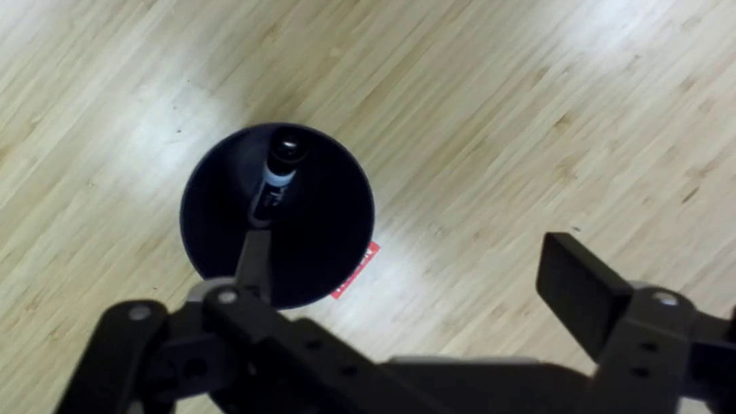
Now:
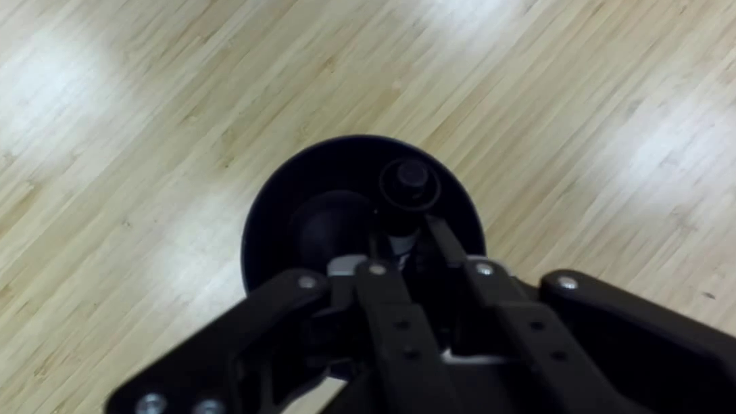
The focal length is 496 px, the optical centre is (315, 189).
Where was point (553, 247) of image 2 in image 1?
[461, 194]
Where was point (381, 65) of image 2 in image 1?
[321, 33]
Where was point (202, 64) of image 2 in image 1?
[148, 31]
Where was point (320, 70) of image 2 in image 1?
[264, 38]
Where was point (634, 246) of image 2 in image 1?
[526, 192]
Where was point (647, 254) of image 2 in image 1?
[535, 198]
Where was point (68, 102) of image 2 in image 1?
[18, 70]
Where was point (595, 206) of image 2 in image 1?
[498, 160]
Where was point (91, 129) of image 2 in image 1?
[46, 97]
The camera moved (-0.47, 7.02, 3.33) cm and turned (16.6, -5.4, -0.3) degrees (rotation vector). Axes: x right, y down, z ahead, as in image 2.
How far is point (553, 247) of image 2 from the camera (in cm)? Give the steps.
Same point in image 1: (461, 194)
Lens distortion: small
With the camera's turn undone = (461, 194) rotated by (-16.6, 5.4, 0.3) degrees = (522, 346)
Parallax in y = 346 - 247 = 99 px
Pixels from centre = 346 - 189 = 157 px
Depth = (focal length * move down - pixels from centre * move ahead) / parallax = (496 * 7.02 - 157 * 3.33) / 99 = (3481.92 - 522.81) / 99 = 2959.11 / 99 = 29.9 cm
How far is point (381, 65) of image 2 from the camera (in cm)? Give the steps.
Same point in image 1: (321, 33)
Lens distortion: small
With the camera's turn undone = (321, 33) rotated by (-16.6, 5.4, 0.3) degrees = (367, 181)
Parallax in y = 181 - 65 = 116 px
Pixels from centre = 181 - 189 = -8 px
Depth = (focal length * move down - pixels from centre * move ahead) / parallax = (496 * 7.02 - (-8) * 3.33) / 116 = (3481.92 - (-26.64)) / 116 = 3508.56 / 116 = 30.2 cm
